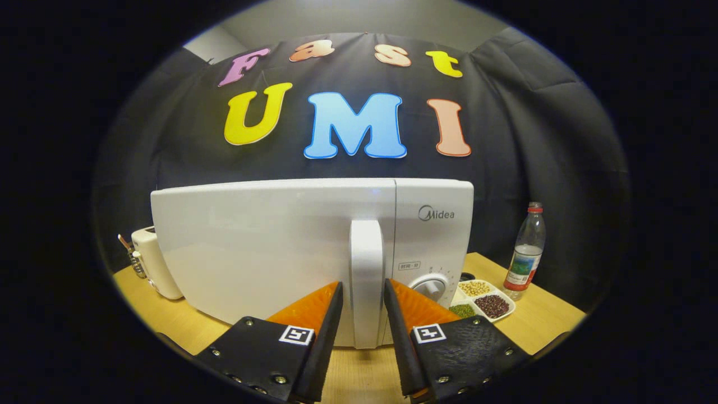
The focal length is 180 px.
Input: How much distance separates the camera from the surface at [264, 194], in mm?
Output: 119 millimetres
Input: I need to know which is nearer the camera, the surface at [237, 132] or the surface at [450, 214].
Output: the surface at [450, 214]
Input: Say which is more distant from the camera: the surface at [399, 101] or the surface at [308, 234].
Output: the surface at [399, 101]
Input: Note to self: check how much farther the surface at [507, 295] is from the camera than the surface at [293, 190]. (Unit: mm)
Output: 103 millimetres
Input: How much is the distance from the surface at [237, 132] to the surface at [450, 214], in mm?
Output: 767 millimetres
